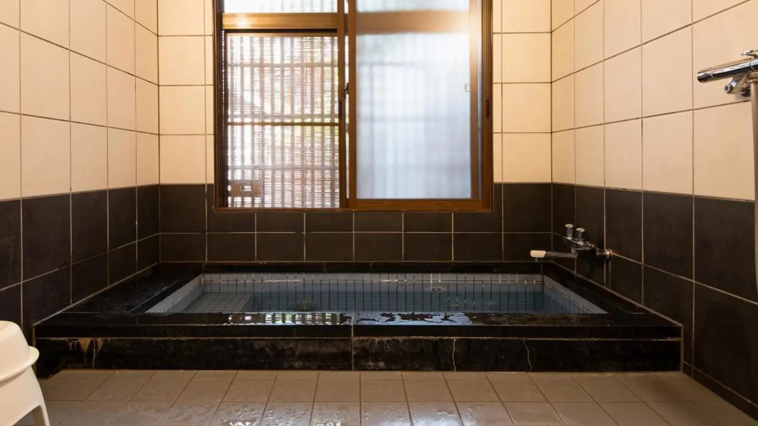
### Between the dark tiled bathtub surround at (349, 331) and the wooden window frame at (348, 70), what's the distance?
1: 1.48 metres
2: 0.75 metres
1: 1.48 metres

### Okay, and how long is the dark tiled bathtub surround at (349, 331)?
1: 4.73 metres
2: 2.36 metres
3: 0.59 metres
4: 1.18 metres
2: 2.36 metres

### Which would the camera see as farther away: the frosted glass pane at (416, 83) or the dark tiled bathtub surround at (349, 331)?
1: the dark tiled bathtub surround
2: the frosted glass pane
2: the frosted glass pane

